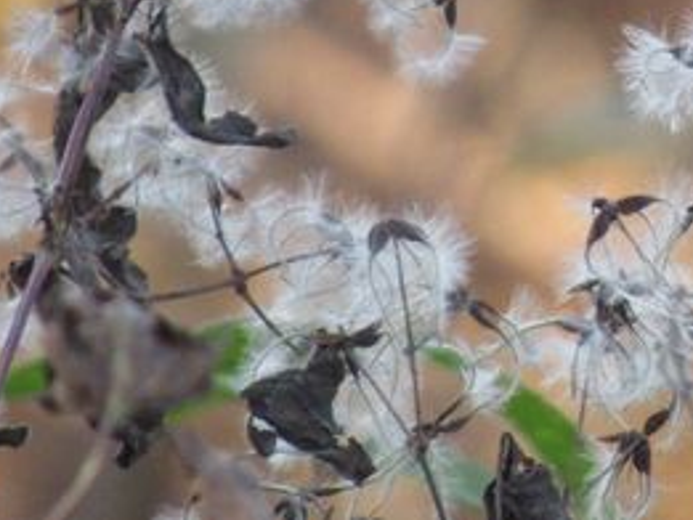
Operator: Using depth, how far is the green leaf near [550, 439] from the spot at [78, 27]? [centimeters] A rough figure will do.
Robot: 12
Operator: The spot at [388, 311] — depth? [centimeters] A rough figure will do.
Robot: 74
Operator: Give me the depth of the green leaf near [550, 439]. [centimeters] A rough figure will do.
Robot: 79
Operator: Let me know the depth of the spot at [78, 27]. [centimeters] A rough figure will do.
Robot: 75
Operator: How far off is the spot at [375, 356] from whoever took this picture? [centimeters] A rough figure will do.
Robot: 74
